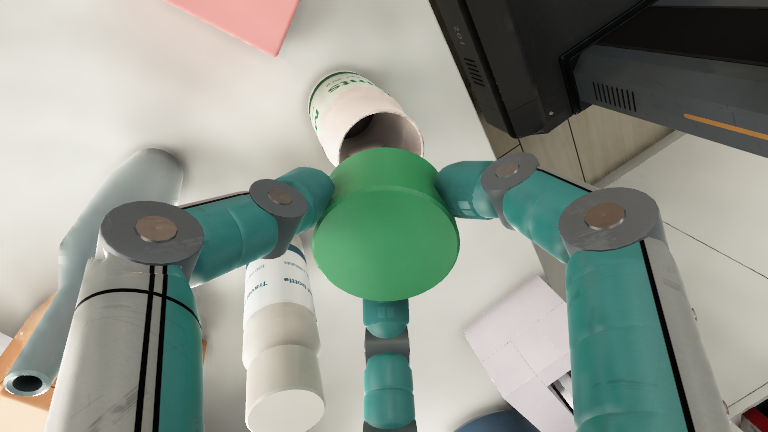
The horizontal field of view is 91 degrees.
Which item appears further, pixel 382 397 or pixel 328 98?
pixel 328 98

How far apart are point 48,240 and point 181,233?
0.826 feet

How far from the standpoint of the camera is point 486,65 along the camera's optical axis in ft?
2.572

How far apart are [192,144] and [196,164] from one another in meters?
0.014

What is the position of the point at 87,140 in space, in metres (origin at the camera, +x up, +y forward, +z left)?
(0.046, 0.229, 0.179)

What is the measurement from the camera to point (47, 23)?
199mm

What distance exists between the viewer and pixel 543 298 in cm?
37.8

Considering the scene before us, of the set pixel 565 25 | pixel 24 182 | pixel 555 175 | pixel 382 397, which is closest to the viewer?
pixel 555 175

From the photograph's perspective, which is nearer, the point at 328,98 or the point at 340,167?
the point at 340,167

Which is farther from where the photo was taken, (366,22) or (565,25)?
(565,25)

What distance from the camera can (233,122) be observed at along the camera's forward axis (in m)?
0.248

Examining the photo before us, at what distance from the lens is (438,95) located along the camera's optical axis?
278 millimetres

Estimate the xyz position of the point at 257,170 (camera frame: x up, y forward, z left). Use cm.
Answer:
(3.2, 26.7, 8.9)

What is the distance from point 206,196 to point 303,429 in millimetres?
166

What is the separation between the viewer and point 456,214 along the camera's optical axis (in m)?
0.121

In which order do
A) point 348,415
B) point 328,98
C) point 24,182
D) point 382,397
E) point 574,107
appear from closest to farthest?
1. point 382,397
2. point 328,98
3. point 24,182
4. point 348,415
5. point 574,107

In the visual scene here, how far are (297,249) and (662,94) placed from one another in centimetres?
61.1

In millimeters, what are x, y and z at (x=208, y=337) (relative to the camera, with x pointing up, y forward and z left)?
(-104, 323, 150)

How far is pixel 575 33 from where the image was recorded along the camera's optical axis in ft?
2.370

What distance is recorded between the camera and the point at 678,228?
3.212 ft

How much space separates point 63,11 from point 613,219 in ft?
0.882

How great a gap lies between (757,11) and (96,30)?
0.810m

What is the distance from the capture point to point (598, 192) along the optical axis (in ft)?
0.262
